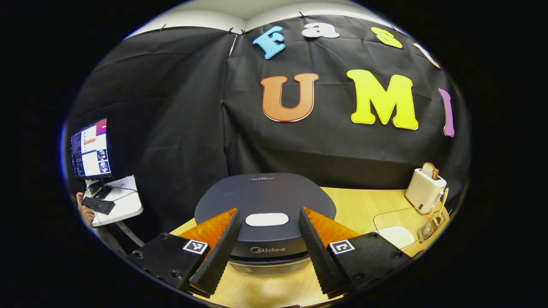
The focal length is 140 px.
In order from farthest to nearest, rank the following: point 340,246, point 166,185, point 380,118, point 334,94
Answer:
point 166,185 > point 334,94 > point 380,118 > point 340,246

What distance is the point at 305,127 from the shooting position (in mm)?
579

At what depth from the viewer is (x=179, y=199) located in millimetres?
671

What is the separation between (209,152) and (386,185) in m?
0.980

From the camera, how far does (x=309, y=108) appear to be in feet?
1.832

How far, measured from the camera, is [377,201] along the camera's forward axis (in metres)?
0.391

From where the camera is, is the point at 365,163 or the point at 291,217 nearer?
the point at 291,217

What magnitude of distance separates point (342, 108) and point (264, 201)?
1.705ft

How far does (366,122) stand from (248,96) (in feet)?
2.042

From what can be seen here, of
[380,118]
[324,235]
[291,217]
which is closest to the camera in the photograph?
[324,235]

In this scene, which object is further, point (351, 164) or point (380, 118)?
point (351, 164)

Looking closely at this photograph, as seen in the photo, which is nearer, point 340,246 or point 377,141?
point 340,246

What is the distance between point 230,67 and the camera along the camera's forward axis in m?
0.701

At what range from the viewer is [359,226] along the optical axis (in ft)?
0.943

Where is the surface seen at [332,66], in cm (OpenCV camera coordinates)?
(27.7, -47.1, 45.2)

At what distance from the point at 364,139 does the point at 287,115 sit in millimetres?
365

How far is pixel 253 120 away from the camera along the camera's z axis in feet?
2.249

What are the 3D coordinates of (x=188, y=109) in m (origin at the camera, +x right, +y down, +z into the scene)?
(-0.490, -0.303, 0.630)

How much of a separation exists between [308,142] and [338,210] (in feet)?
1.119

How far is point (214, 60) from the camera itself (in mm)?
637

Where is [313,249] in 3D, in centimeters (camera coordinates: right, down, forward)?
(3.2, 8.3, 7.8)

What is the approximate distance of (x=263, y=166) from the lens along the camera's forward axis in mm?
737

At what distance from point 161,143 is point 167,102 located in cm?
26.8
